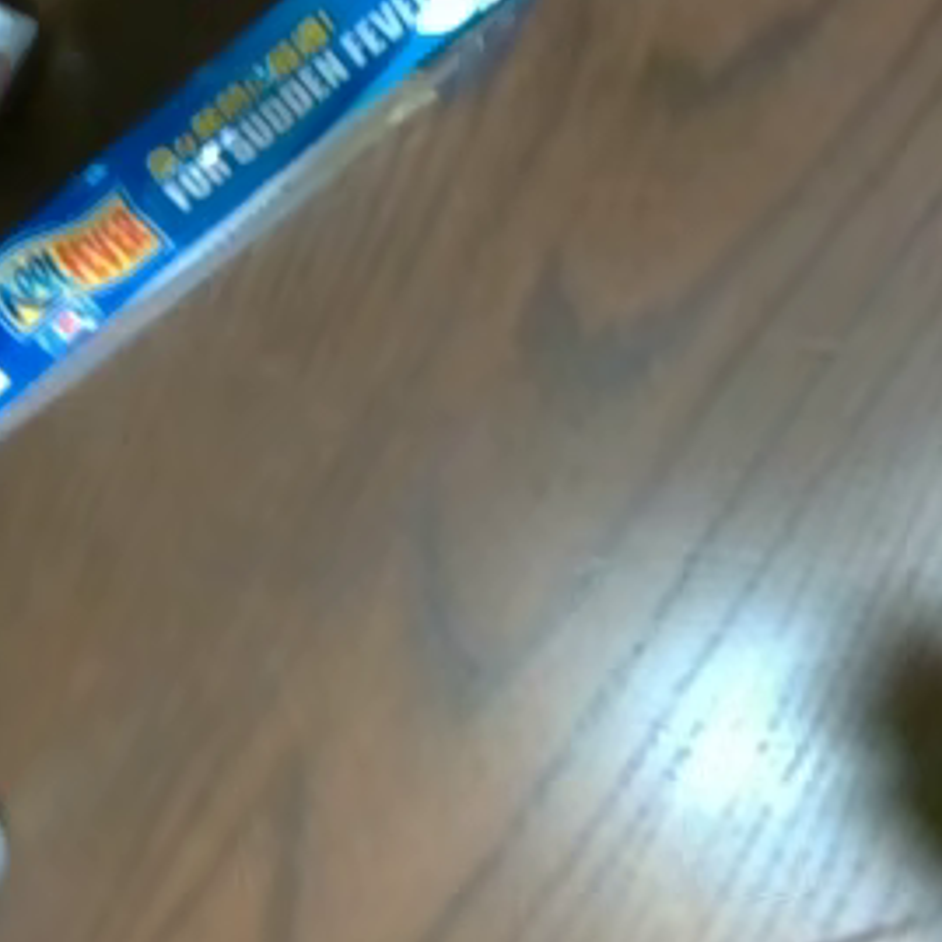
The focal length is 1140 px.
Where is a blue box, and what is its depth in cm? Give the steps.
Position in the image: (344, 57)
Edges: (113, 144), (214, 260)
Size in the image = √((214 − 113)² + (260 − 144)²) = 154 px
Actual size ≈ 2.7 cm
Distance from the camera = focal length × actual size / size in the image = 1140 × 2.7 / 154 = 20.0 cm
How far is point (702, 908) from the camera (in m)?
0.32
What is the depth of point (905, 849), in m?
0.31
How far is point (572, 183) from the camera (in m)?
0.29
